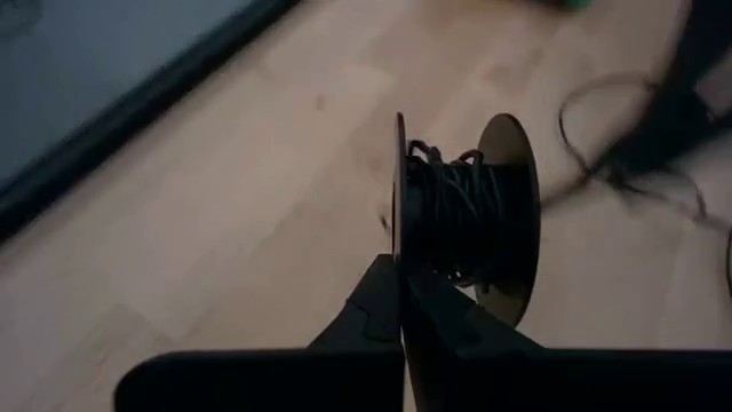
the round black two-disc puck located at (463, 212) → the spot at pixel (544, 139) length: 8 in
depth to the round black two-disc puck located at (463, 212): 5 in
farther object (the spot at pixel (211, 204) | the spot at pixel (263, 80)): the spot at pixel (263, 80)
